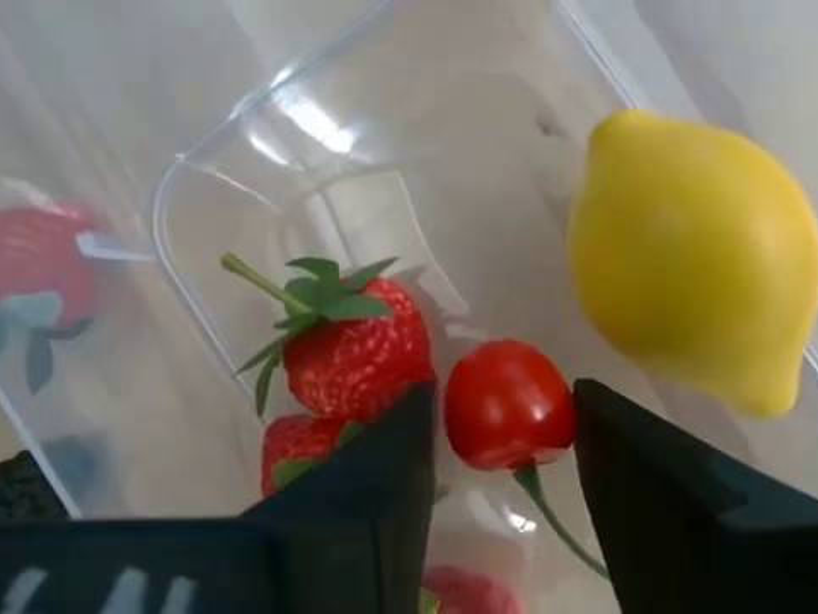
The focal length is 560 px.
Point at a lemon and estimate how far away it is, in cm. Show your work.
Pixel: (696, 241)
Edges: (666, 375), (727, 132)
Size in the image = sqrt((727 - 666)^2 + (375 - 132)^2) = 251 px
Real size: about 4.6 cm
Depth = focal length * real size / size in the image = 560 * 4.6 / 251 = 10.3 cm
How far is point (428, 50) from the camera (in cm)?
13.7
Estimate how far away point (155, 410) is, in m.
0.144
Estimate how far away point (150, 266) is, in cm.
14.4
